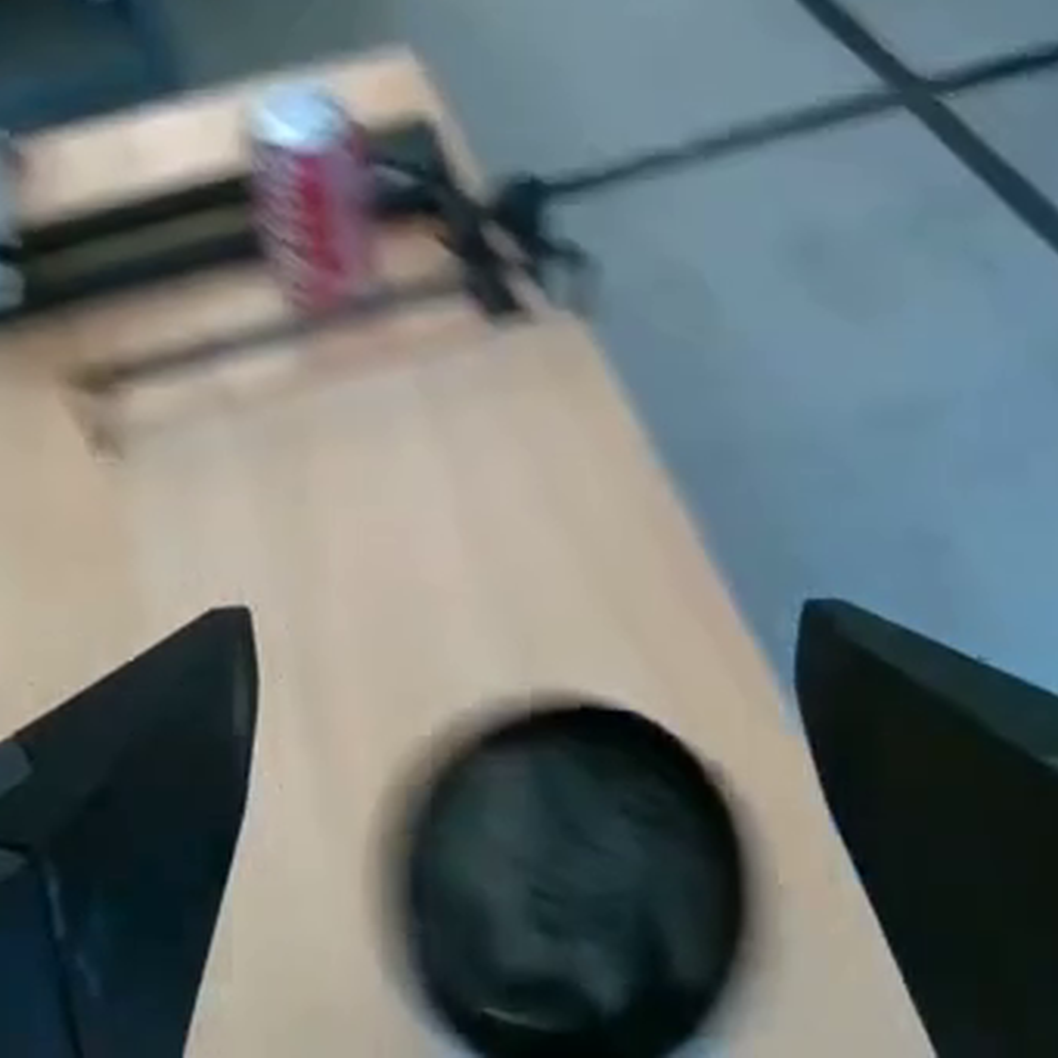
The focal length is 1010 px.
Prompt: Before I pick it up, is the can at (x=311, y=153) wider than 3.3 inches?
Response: nope

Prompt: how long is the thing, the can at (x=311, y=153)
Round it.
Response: 5 inches

